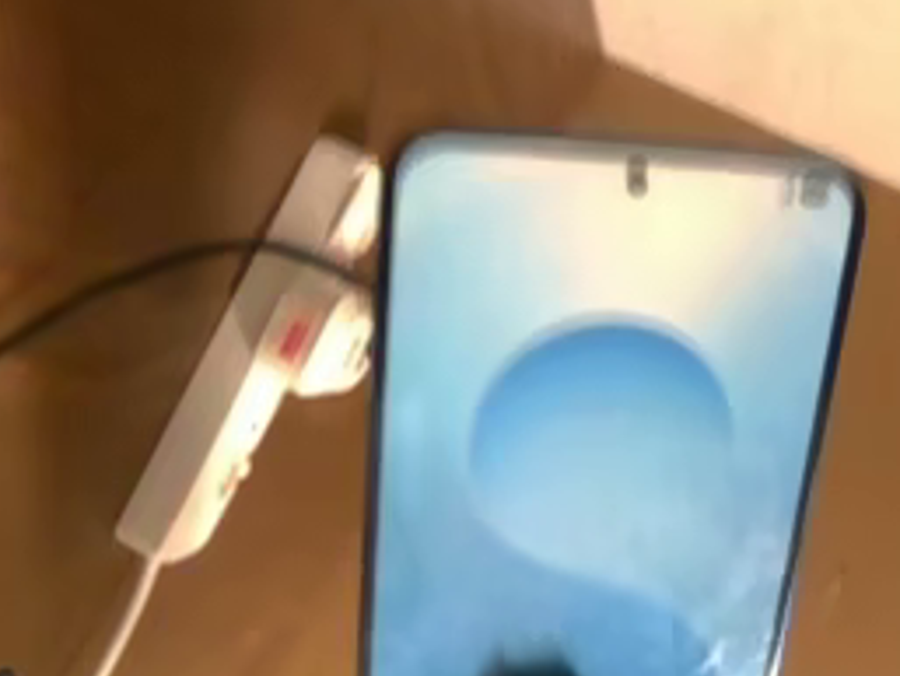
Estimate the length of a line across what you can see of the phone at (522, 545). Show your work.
Actual size ≈ 7.2 cm
Edges: (370, 535), (793, 565)
Apparent size = √((793 - 370)² + (565 - 535)²) = 424 px
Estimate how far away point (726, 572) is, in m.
0.196
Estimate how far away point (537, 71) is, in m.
0.803
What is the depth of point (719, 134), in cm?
92.3
